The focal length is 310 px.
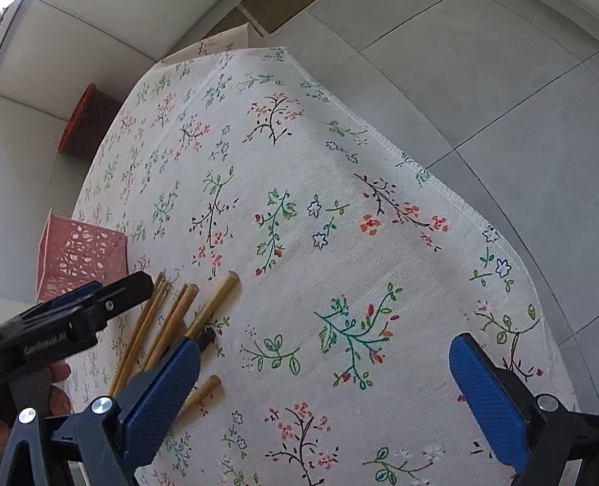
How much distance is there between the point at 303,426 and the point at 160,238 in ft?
0.672

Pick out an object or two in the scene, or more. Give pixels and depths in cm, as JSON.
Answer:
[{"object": "pink holder", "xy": [79, 253], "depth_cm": 25.7}, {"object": "chopsticks", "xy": [169, 325], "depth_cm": 22.3}, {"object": "grey tiled floor", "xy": [533, 122], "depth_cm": 31.8}]

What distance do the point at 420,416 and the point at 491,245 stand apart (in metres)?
0.091

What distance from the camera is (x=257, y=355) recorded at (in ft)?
0.580

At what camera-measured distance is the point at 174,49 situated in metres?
0.931

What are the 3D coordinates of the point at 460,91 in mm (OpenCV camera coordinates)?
(241, -236, 390)

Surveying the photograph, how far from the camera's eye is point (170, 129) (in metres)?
0.310

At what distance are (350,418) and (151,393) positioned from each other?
9.9 cm

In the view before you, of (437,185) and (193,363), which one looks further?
(437,185)

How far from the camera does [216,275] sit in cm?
21.1

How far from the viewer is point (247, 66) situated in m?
0.255

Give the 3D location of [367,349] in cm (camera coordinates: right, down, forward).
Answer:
(3.2, 5.0, 13.8)

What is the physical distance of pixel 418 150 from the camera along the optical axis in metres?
0.417

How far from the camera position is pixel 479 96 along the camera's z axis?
37.1cm

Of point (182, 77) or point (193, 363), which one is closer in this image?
point (193, 363)

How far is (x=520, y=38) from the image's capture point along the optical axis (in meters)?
0.334

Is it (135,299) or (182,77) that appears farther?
(182,77)

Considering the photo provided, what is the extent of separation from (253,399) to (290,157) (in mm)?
152
